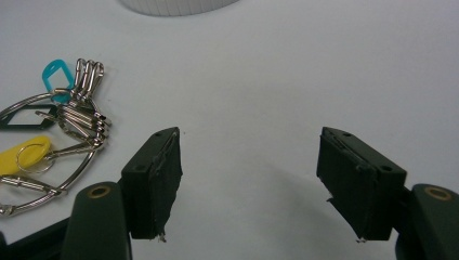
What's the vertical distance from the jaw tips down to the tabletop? Approx. 2.7 centimeters
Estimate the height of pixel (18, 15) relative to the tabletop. Approx. 0.0 centimeters
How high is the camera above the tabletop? Approx. 12.6 centimeters
